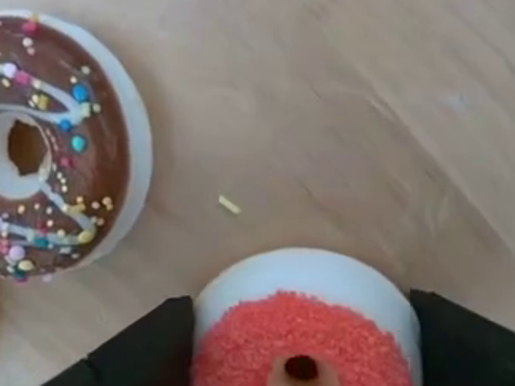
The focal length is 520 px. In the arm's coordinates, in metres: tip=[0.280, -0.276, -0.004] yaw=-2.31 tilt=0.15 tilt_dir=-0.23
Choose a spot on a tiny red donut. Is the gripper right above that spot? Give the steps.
Tiny red donut: at (296, 383)
Where the gripper would land: (296, 306)
Error right in the picture ≈ 0.000 m
Error up in the picture ≈ -0.009 m
Picture right, in the arm's axes = (cos(yaw), sin(yaw)) = (cos(-2.31), sin(-2.31)) = (-0.674, -0.739)
Picture up, in the arm's axes = (-sin(yaw), cos(yaw)) = (0.739, -0.674)
Move = error right * picture right + error up * picture up = 0.000 * (-0.674, -0.739) + (-0.009) * (0.739, -0.674) = (-0.007, 0.006) m
Target = tip + move = (0.280, -0.276) + (-0.007, 0.006) = (0.273, -0.270) m
Distance to move = sqrt((-0.007)^2 + 0.006^2) = 0.009 m
Lined up (within 0.02 m)? 0.009 < 0.02, so yes
